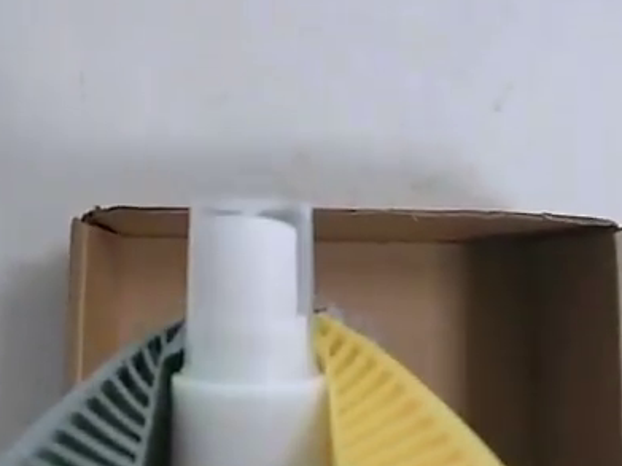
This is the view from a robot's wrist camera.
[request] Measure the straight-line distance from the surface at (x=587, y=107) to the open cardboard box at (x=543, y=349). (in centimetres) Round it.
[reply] 9 centimeters
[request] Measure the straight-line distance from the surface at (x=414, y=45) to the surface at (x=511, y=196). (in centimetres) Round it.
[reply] 6 centimeters
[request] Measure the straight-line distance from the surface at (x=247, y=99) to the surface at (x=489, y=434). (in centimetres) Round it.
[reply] 14 centimeters
